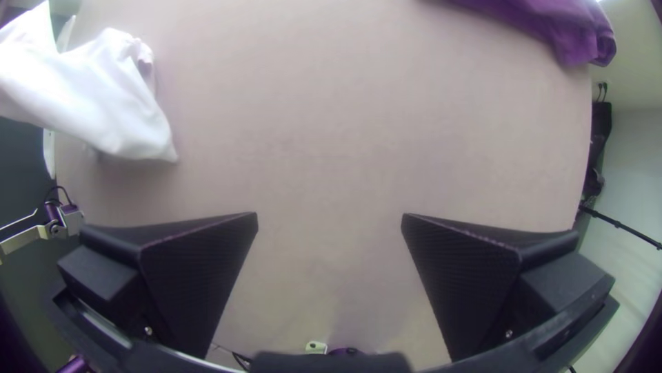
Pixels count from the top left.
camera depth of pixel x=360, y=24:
19.1 cm
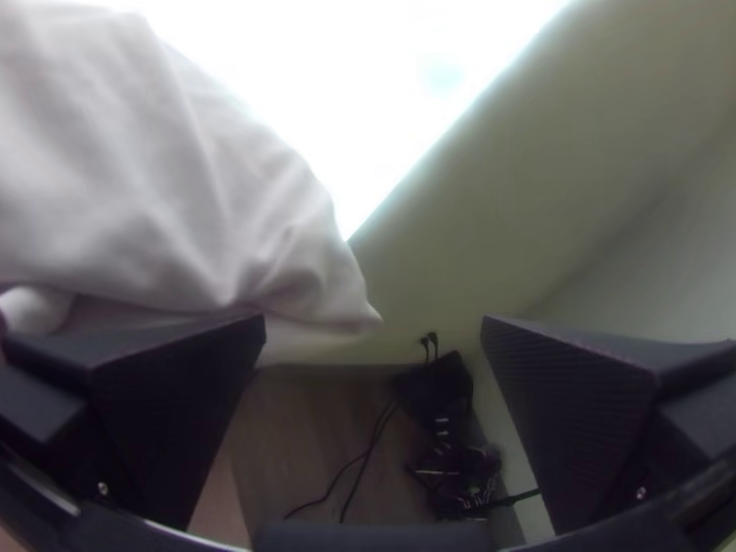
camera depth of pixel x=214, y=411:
7.7 cm
